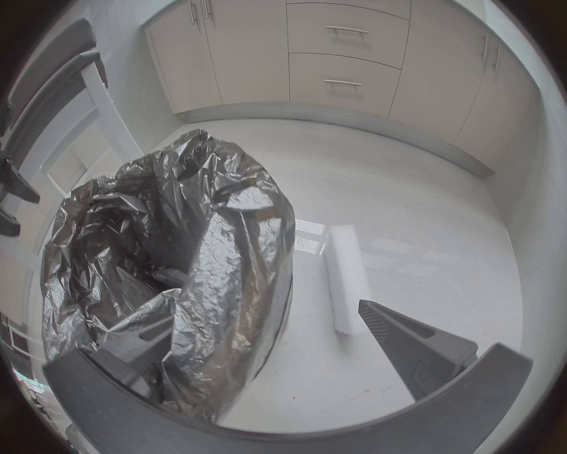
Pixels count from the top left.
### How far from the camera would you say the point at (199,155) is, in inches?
3.7

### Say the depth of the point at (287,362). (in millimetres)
216

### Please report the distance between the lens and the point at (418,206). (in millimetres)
383

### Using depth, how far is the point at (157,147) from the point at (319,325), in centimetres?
118.5

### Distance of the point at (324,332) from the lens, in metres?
0.242

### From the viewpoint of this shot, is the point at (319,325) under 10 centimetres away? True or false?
false

